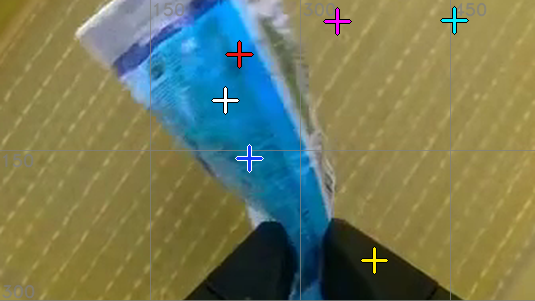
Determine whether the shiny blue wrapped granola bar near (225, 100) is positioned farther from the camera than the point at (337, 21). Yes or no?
No.
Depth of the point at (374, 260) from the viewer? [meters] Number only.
0.082
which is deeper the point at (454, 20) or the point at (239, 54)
point at (454, 20)
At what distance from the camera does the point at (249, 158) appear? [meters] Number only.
0.084
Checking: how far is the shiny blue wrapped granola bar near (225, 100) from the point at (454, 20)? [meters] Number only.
0.108
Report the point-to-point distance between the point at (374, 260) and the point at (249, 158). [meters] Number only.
0.026
